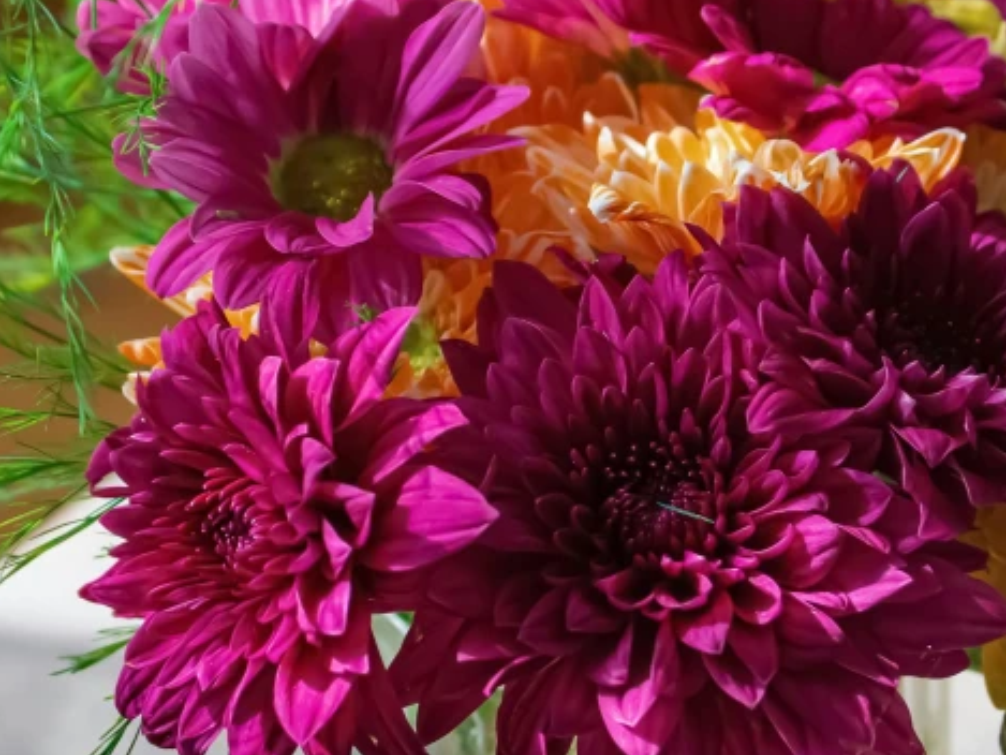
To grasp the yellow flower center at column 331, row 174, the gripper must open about 2.5 cm.
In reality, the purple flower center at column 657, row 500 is 2.3 cm wide.
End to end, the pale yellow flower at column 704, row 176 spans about 8.7 cm.
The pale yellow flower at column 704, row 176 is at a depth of 64.2 cm.
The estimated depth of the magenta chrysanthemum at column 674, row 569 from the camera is 59.9 cm.
